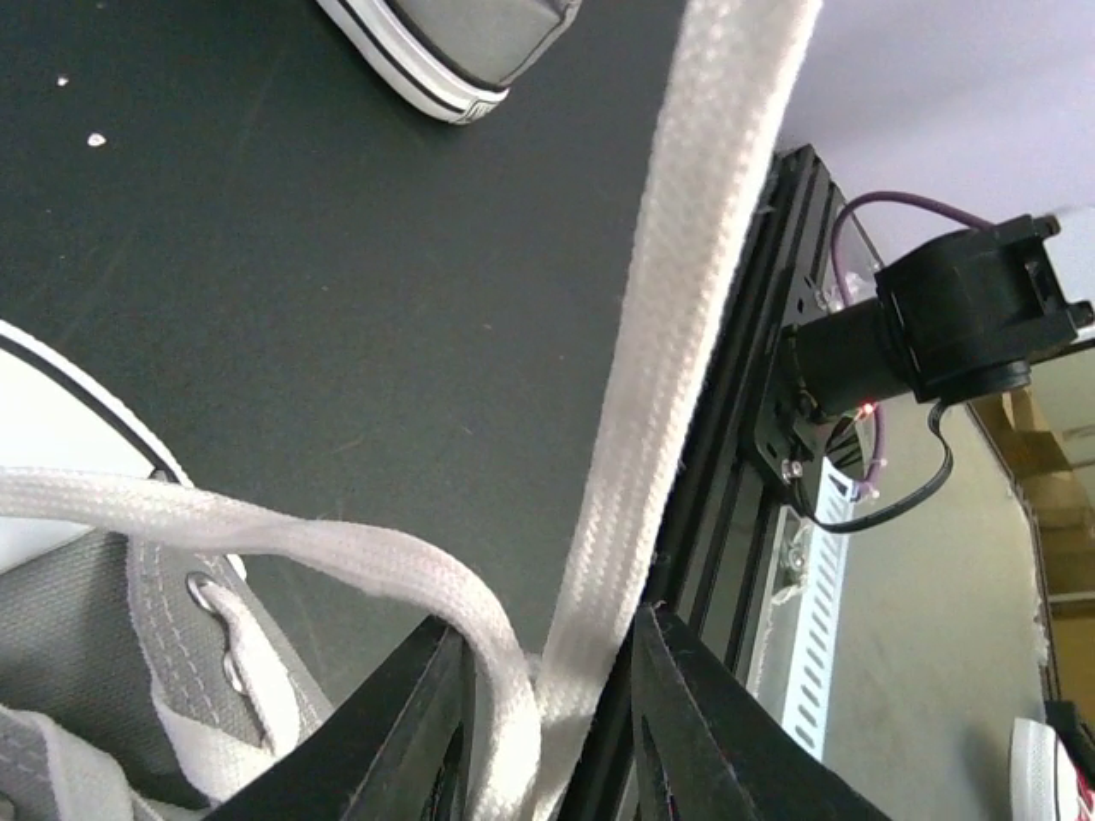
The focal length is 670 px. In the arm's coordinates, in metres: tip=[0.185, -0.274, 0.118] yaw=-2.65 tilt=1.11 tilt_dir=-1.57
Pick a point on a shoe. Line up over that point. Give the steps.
Shoe: pixel (450, 55)
Spot straight below the gripper: (554, 646)
Error right in the picture ≈ 0.014 m (measured parallel to the ground, though from here the point appears left of the landing spot)
Error up in the picture ≈ 0.222 m
Picture right, in the arm's axes = (cos(yaw), sin(yaw)) = (cos(-2.65), sin(-2.65)) = (-0.882, -0.472)
Picture up, in the arm's axes = (-sin(yaw), cos(yaw)) = (0.472, -0.882)
Move = error right * picture right + error up * picture up = 0.014 * (-0.882, -0.472) + 0.222 * (0.472, -0.882) = (0.092, -0.202) m
New position = tip + move = (0.185, -0.274) + (0.092, -0.202) = (0.277, -0.476) m
Distance to move = sqrt(0.092^2 + (-0.202)^2) = 0.222 m
Lined up to begin with (within 0.02 m)? 0.222 >= 0.02, so no
